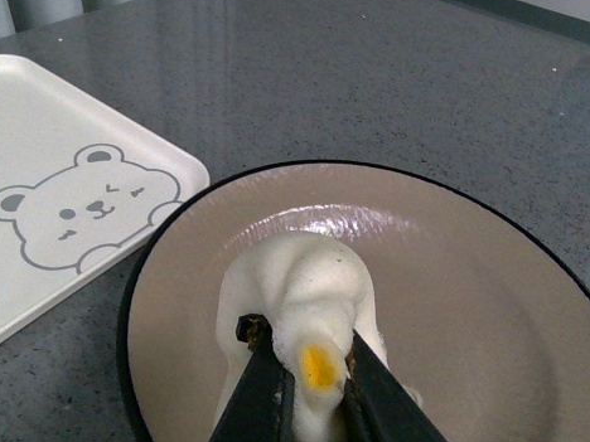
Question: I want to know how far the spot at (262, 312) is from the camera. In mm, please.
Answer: 95 mm

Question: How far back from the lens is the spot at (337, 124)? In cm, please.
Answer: 43.2 cm

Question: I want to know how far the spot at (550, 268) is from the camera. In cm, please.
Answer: 26.4 cm

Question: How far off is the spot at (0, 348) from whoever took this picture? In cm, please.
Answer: 23.6 cm

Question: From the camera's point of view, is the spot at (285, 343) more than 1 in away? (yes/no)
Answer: Yes

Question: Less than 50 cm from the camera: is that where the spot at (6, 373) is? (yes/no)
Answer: Yes

